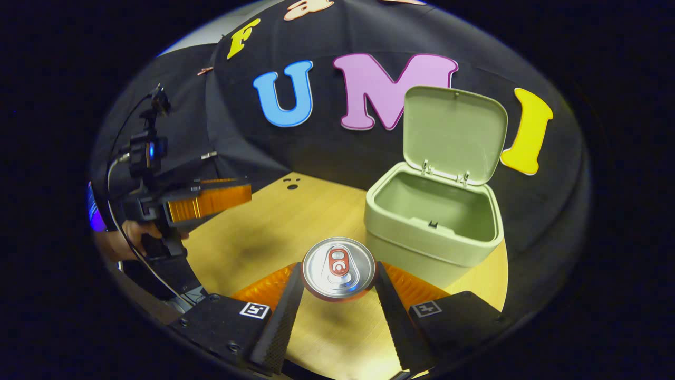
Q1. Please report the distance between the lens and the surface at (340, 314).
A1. About 11.5 in.

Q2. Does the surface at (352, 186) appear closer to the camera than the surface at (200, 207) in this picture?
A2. No.

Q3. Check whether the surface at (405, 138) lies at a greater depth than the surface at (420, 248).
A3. Yes.

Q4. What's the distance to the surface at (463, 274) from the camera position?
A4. 6.6 in from the camera.

